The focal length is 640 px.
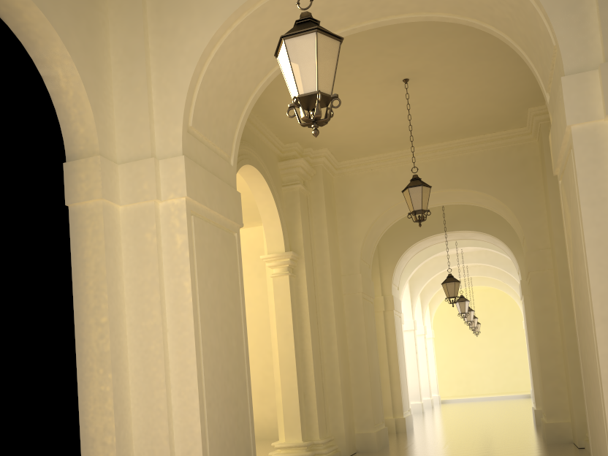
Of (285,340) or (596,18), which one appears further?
(285,340)

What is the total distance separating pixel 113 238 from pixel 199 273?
913 mm

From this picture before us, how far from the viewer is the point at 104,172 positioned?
645cm

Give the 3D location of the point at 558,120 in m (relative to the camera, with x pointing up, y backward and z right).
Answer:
(0.95, -6.10, 2.31)

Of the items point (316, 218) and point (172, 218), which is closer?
point (172, 218)

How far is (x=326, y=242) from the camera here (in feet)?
45.7

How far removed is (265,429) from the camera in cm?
1905

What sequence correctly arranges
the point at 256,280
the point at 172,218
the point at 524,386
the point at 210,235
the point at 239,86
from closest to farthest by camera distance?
the point at 172,218, the point at 210,235, the point at 239,86, the point at 256,280, the point at 524,386

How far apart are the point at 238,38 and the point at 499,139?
8579 mm

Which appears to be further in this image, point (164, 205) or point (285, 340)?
point (285, 340)

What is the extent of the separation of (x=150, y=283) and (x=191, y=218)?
0.80m

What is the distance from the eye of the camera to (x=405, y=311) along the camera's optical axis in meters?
27.5

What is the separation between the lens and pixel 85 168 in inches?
254

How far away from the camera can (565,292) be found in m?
12.3

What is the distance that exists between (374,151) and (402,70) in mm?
3663

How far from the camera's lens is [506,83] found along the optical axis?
1191 centimetres

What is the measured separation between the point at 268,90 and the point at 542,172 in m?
6.14

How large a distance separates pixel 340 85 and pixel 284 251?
3382mm

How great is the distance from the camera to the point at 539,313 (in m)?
13.3

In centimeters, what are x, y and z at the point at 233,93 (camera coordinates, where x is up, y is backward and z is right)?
(151, -764, -81)

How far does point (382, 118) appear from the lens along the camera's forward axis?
12.9 m

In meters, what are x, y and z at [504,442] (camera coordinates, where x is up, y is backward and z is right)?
(-4.64, -13.48, 4.38)

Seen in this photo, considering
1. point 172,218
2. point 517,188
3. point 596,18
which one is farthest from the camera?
point 517,188
